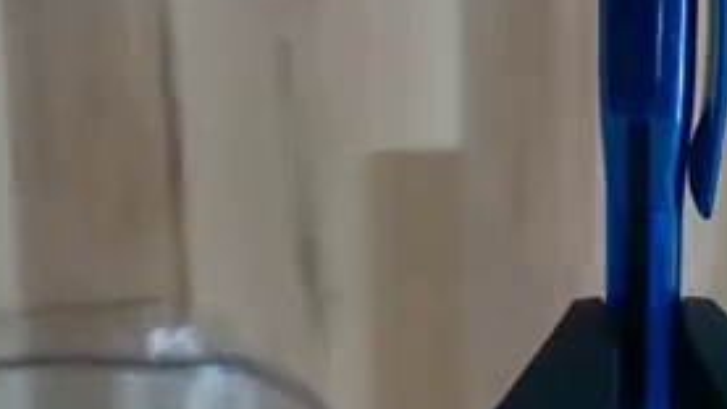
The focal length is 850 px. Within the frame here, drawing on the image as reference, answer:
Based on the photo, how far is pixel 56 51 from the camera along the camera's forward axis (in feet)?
0.877

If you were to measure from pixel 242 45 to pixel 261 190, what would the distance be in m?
0.045

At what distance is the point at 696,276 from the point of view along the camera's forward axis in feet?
1.052

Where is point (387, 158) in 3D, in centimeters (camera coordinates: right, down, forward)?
(0.9, -1.5, 29.0)

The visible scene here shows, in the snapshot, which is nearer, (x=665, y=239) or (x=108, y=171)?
(x=665, y=239)

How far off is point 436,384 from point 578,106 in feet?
0.366

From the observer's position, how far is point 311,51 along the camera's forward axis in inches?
11.10

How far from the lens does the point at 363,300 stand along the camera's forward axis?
293mm

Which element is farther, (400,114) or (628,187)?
(400,114)

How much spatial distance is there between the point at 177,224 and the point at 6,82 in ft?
0.195

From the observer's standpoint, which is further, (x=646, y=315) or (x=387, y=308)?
(x=387, y=308)

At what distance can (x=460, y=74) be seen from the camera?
293mm

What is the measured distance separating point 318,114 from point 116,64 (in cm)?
5.9

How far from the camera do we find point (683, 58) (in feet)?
0.300

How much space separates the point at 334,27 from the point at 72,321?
0.117m

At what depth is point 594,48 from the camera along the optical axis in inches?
11.89

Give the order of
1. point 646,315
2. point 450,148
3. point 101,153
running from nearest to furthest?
point 646,315 < point 101,153 < point 450,148

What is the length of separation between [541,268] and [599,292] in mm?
26

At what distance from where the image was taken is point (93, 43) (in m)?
0.269

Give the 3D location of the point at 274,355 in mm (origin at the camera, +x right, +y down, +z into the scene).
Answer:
(-27, 48, 288)

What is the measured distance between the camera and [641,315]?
9.3cm

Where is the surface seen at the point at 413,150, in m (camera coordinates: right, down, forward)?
(0.018, -0.018, 0.292)

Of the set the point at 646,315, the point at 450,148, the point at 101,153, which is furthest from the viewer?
the point at 450,148
